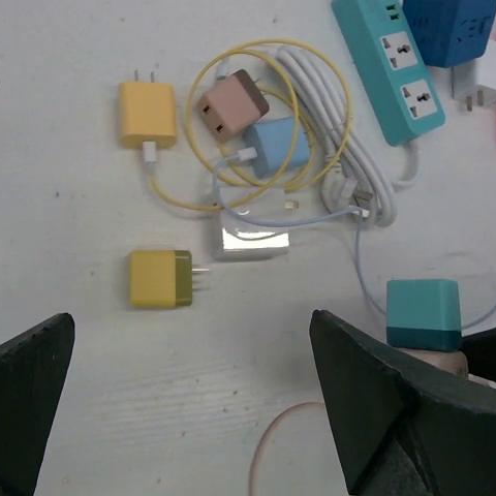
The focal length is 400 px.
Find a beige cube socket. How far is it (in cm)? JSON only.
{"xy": [235, 103], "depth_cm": 31.4}
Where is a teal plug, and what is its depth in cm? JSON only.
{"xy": [423, 305], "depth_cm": 25.9}
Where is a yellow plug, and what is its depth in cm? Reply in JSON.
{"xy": [148, 109], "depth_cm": 29.7}
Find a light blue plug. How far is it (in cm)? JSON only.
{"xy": [269, 136], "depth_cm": 32.4}
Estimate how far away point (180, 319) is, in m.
0.313
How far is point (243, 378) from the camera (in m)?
0.322
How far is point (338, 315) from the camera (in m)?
0.356
